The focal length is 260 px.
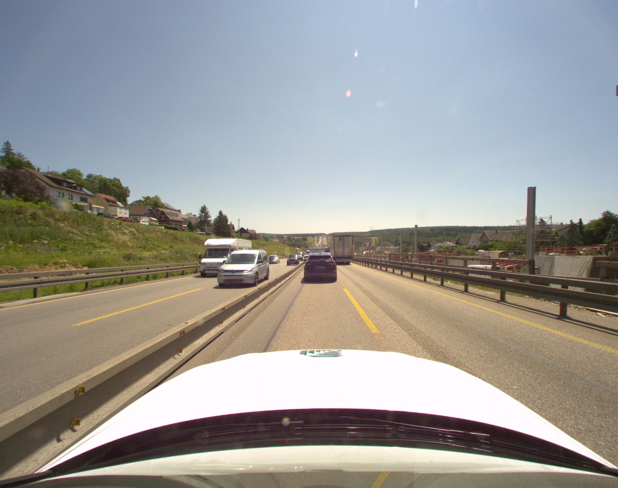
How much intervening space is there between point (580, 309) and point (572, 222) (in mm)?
77717

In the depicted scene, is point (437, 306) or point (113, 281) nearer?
point (437, 306)

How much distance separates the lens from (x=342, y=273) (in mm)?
19400

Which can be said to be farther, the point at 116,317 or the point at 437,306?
the point at 437,306

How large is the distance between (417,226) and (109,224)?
46.9 m

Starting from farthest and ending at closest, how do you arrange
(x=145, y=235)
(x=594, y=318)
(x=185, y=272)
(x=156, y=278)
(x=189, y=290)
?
(x=145, y=235)
(x=185, y=272)
(x=156, y=278)
(x=189, y=290)
(x=594, y=318)

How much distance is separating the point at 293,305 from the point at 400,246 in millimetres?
27182

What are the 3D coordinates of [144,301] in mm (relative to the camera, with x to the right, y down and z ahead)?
(-5390, 1877, 8665)

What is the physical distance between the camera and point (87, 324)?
231 inches

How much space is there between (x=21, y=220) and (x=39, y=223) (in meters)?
1.52

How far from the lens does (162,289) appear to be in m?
11.8

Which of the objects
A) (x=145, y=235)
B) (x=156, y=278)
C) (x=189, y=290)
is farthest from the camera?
(x=145, y=235)

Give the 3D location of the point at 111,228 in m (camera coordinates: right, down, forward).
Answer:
(-31.73, -2.35, 43.08)

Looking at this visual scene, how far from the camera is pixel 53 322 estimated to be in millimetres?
6093

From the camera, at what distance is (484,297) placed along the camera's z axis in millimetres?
8282

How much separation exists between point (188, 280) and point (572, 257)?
43278 millimetres

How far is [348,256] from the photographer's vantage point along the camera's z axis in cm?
3439

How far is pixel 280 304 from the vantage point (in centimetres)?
785

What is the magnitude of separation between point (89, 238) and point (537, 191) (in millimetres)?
44173

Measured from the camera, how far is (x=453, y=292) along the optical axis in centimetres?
941

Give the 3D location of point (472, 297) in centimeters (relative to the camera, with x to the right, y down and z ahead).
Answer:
(550, 177, 842)

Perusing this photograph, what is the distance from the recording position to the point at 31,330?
5.39 meters

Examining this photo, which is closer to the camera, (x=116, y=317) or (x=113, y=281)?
(x=116, y=317)
